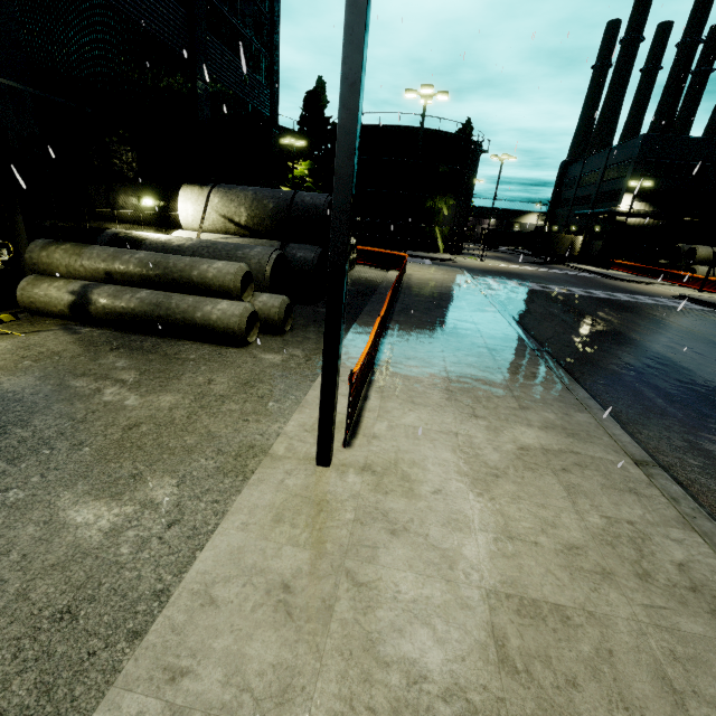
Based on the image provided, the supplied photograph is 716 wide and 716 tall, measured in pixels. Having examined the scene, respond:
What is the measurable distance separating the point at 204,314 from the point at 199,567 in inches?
238

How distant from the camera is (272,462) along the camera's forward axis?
173 inches

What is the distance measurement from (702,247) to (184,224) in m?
44.0

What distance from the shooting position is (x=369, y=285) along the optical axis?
17609 millimetres

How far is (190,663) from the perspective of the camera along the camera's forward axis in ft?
7.89

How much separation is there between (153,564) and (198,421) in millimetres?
2390

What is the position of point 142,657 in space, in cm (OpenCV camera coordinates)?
(-145, 202, 241)

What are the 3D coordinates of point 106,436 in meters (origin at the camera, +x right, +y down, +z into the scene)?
(-3.35, 1.05, 4.78)

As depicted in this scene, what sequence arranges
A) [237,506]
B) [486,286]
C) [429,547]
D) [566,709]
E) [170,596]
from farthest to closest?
[486,286] > [237,506] > [429,547] > [170,596] > [566,709]

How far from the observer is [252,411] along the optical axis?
574cm

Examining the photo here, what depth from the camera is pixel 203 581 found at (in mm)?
2938

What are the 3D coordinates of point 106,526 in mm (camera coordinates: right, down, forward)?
(-2455, 1646, 3500)

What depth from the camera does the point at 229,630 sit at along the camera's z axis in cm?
262

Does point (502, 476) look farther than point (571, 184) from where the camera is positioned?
No

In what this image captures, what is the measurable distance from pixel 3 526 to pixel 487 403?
6.53 meters

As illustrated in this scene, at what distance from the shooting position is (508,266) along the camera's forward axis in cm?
3684

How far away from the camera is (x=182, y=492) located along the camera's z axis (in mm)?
3996

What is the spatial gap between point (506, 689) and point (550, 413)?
477 centimetres

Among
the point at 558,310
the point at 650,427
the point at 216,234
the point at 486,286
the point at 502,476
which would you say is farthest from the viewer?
the point at 486,286

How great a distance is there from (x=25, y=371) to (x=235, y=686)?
6.60 m

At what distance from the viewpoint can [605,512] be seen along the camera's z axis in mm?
4137

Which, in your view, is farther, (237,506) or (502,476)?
(502,476)

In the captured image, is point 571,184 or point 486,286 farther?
point 571,184
